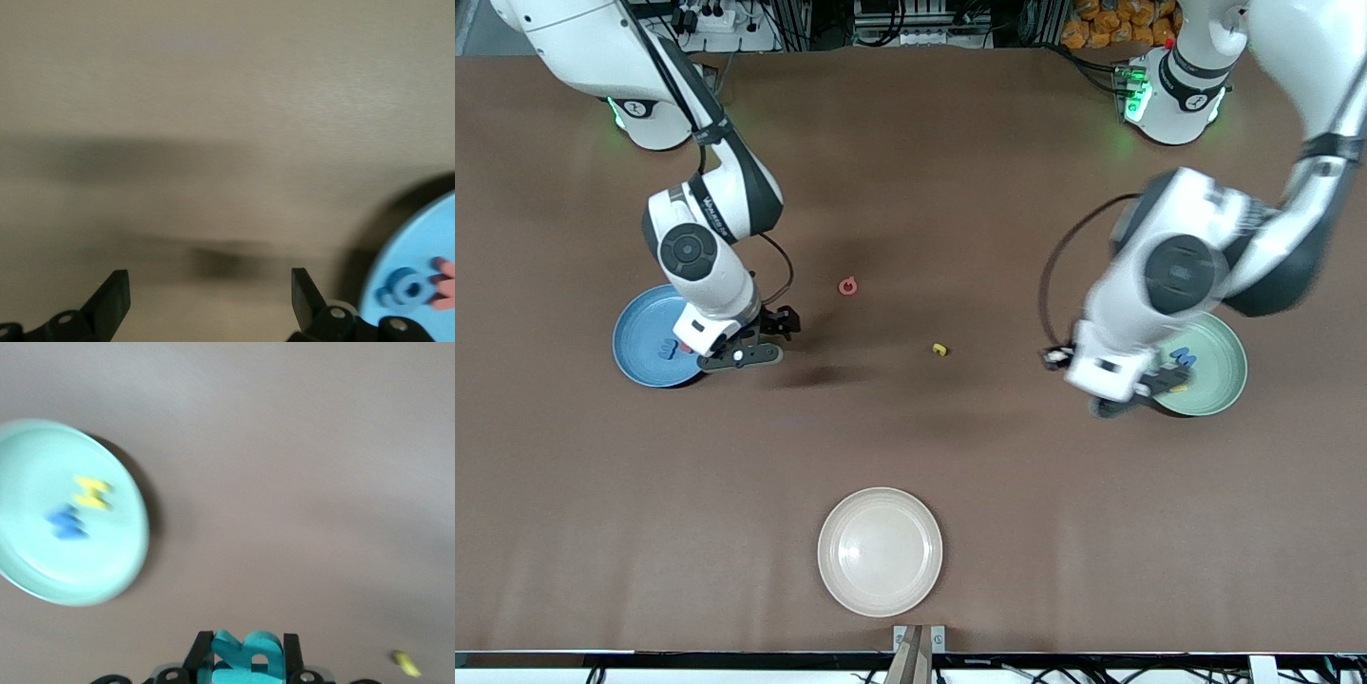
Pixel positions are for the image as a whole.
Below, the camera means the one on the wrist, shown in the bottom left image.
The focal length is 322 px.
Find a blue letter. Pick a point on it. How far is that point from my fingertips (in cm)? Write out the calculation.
Where the fingertips would meet: pixel (247, 660), depth ≈ 16.4 cm
Blue letter: pixel (66, 523), depth ≈ 36.0 cm
Ahead = object depth - fingertip depth = 36.0 - 16.4 = 19.6 cm
Right of the fingertips ≈ -21.7 cm
Down from the fingertips ≈ -8.0 cm
Straight-line distance = √(ahead² + right² + down²) = √(19.6² + (-21.7)² + (-8.0)²) = 30.3 cm
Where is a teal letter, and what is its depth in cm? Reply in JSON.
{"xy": [248, 659], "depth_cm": 14.7}
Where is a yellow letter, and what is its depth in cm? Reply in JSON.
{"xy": [92, 491], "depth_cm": 34.8}
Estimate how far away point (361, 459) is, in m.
0.335
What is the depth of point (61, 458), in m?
0.343
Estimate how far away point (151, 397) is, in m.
0.329
